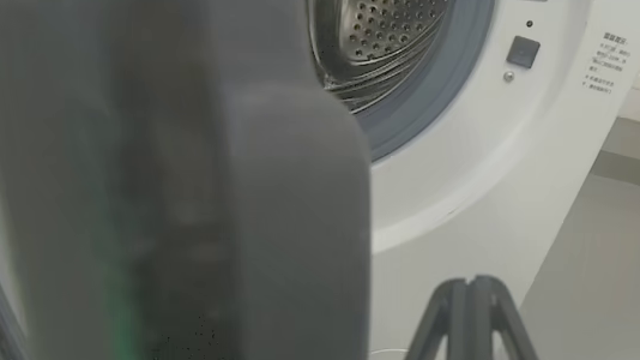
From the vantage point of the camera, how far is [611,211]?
1157mm

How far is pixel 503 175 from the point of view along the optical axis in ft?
1.55

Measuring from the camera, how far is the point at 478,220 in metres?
0.50

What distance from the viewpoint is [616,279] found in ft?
3.17

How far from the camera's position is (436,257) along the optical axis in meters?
0.52

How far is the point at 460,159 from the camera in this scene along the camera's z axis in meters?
0.48

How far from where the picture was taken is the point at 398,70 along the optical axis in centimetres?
47.5

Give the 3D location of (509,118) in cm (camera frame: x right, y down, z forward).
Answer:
(14.6, -4.8, 45.2)

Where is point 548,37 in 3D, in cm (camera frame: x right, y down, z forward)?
(16.1, -10.3, 40.9)

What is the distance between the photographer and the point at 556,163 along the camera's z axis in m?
0.46

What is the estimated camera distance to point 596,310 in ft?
2.93

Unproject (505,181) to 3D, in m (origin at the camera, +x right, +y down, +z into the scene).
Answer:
(0.150, 0.003, 0.476)
